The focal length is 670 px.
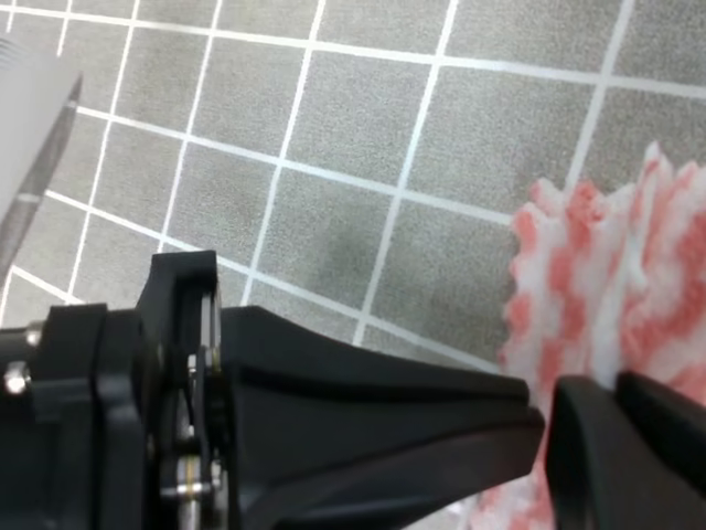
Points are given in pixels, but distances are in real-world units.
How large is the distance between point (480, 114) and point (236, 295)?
0.335 ft

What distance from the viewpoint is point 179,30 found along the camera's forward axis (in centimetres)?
25.6

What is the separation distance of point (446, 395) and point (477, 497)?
73mm

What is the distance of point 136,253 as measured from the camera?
0.865 feet

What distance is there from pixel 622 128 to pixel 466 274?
53 millimetres

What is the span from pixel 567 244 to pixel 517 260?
0.053 ft

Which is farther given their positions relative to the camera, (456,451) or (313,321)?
(313,321)

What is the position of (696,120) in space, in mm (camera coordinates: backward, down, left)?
(-154, -37, -81)

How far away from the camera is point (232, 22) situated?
24.0 centimetres

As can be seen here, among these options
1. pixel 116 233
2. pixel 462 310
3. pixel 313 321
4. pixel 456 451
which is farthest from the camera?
pixel 116 233

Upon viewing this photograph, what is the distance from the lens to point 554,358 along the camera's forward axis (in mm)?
159

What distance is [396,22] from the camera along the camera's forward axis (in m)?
0.201

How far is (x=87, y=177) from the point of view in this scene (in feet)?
0.931

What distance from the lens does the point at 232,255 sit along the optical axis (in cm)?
23.5

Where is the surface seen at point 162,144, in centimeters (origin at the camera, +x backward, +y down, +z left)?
(-25.8, -5.4, 6.9)

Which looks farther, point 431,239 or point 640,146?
point 431,239

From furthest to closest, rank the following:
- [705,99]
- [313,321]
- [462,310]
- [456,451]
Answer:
[313,321] → [462,310] → [705,99] → [456,451]

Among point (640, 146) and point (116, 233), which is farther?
point (116, 233)

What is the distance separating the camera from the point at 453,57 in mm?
190

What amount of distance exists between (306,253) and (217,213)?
4.3 centimetres

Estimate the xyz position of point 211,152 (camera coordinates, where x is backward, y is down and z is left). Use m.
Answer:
(-0.243, -0.047, 0.047)

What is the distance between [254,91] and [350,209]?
0.197 feet

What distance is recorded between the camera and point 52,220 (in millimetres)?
296
